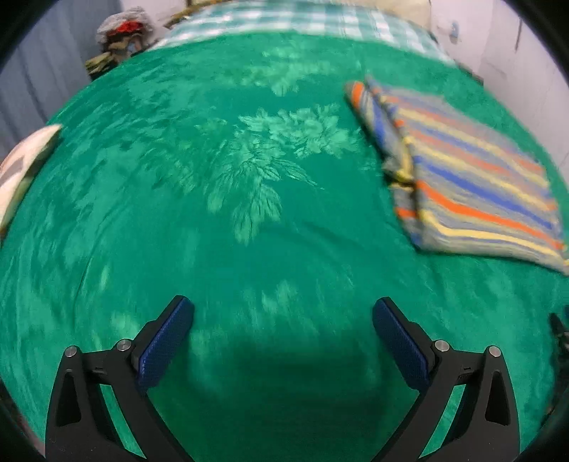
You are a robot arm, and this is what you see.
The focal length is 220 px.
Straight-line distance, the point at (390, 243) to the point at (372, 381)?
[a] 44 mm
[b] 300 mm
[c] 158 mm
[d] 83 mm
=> [d] 83 mm
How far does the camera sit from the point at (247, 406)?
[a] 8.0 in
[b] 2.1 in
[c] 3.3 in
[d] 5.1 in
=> [c] 3.3 in
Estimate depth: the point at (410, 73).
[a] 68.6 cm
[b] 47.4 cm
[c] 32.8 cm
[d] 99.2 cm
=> [c] 32.8 cm
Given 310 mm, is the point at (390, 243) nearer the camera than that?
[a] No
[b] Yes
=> [b] Yes
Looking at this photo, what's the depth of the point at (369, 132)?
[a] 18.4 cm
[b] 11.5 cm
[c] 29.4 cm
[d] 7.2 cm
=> [a] 18.4 cm
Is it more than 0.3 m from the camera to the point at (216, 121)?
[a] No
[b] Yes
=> [a] No
